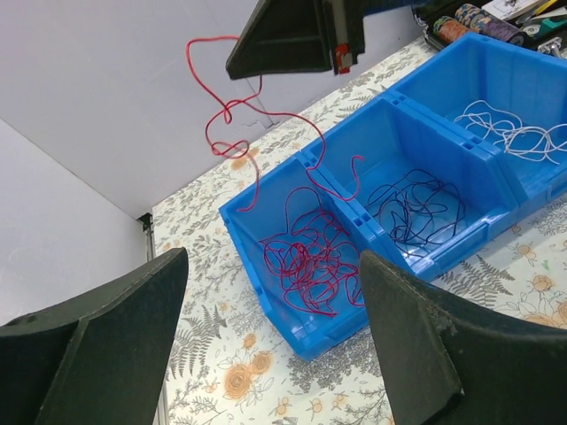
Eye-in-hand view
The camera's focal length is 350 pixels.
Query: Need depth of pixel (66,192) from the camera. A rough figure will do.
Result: approx. 26 in
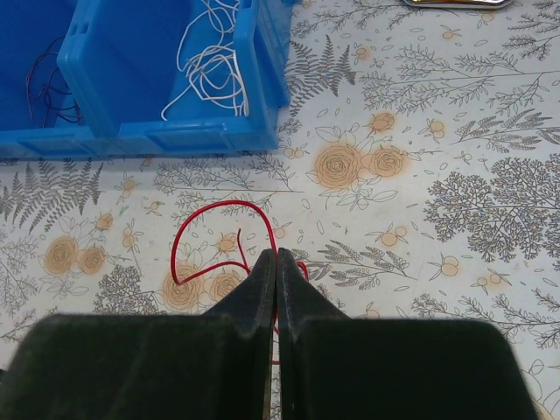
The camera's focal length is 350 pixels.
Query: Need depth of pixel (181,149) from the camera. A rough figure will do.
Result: approx. 12 in
